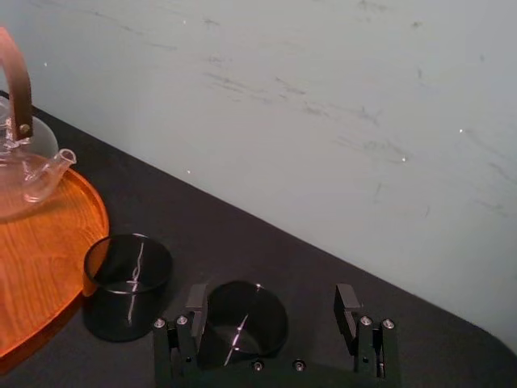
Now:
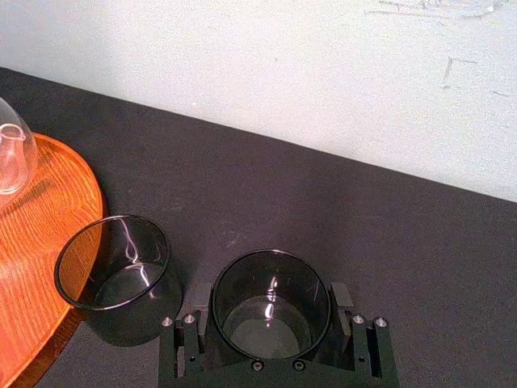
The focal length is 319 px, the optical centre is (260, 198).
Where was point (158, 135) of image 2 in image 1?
[156, 188]
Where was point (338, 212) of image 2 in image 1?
[289, 275]
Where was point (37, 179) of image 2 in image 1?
[50, 198]
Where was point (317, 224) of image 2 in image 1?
[272, 280]
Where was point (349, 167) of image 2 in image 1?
[301, 245]
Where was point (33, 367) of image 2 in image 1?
[35, 338]
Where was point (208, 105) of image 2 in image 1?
[201, 175]
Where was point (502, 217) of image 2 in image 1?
[405, 303]
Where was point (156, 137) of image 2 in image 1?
[153, 189]
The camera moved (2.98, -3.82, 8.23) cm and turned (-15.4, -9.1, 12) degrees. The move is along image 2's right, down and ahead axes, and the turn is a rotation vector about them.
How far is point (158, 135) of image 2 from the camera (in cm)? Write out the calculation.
In image 1: (156, 188)
Lens distortion: small
With the camera's turn undone = (156, 188) rotated by (15.4, 9.1, -12) degrees = (198, 119)
Shift in x = 198 − 158 = 40 px
Pixels from centre = 198 − 260 = -62 px
Depth = (focal length × move right − pixels from centre × move ahead) / shift = (319 × 2.98 − (-62) × 8.23) / 40 = (950.62 − (-510.26)) / 40 = 1460.88 / 40 = 36.5 cm
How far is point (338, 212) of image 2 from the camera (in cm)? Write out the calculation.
In image 1: (289, 275)
Lens distortion: small
With the camera's turn undone = (289, 275) rotated by (15.4, 9.1, -12) degrees = (346, 176)
Shift in y = 176 − 212 = -36 px
Pixels from centre = 176 − 198 = -22 px
Depth = (focal length × move down − pixels from centre × move ahead) / shift = (319 × (-3.82) − (-22) × 8.23) / (-36) = (-1218.58 − (-181.06)) / (-36) = -1037.52 / (-36) = 28.8 cm
